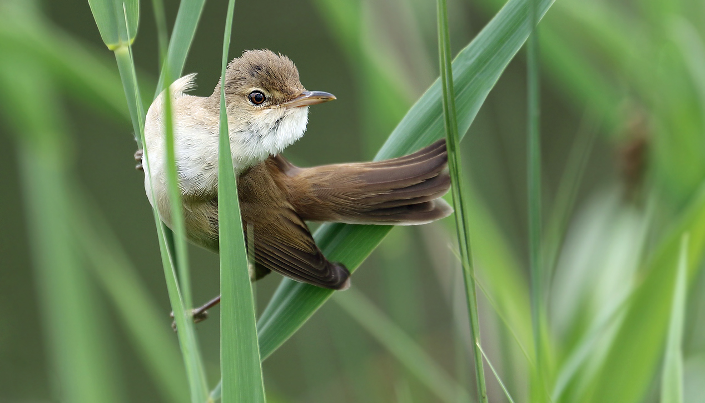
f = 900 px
Q: how far away is the small brown bird at column 279, row 179 from the camera in this shot
[meters]
A: 0.297 m
